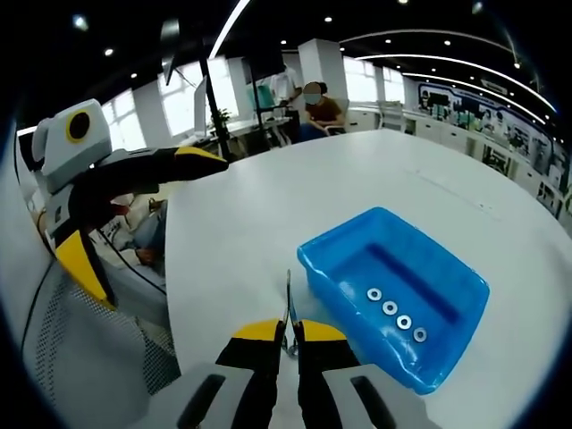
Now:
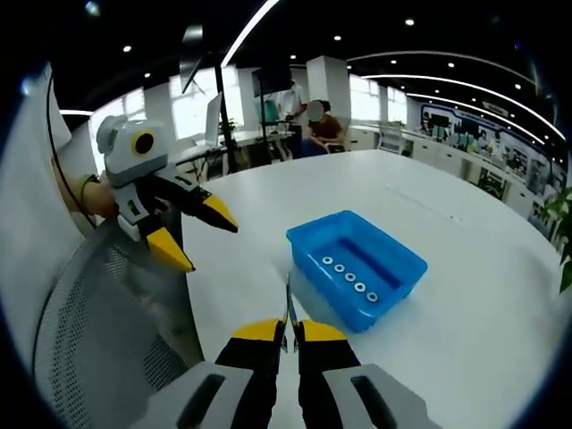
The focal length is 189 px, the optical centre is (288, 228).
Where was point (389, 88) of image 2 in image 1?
[384, 69]
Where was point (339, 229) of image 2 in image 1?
[367, 233]
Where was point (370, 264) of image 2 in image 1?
[412, 283]
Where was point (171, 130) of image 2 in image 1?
[163, 127]
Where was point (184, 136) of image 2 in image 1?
[178, 132]
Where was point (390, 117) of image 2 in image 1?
[387, 97]
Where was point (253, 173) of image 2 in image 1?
[250, 163]
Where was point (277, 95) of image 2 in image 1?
[270, 80]
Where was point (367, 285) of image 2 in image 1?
[413, 319]
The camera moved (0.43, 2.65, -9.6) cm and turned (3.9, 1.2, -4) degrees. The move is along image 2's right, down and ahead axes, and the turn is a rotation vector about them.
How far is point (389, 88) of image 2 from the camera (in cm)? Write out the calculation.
Same point in image 1: (384, 69)
Lens distortion: too large to triangulate
Estimated depth ≈ 411.3 cm
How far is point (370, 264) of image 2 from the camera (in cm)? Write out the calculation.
Same point in image 1: (412, 283)
Lens distortion: too large to triangulate
Estimated depth ≈ 26.3 cm
